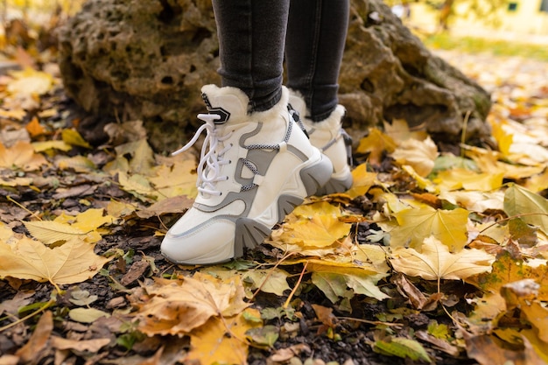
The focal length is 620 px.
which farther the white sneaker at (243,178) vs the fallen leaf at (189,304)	white sneaker
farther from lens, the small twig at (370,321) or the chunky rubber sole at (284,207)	chunky rubber sole
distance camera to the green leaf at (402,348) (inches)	25.1
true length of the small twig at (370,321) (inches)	2.8
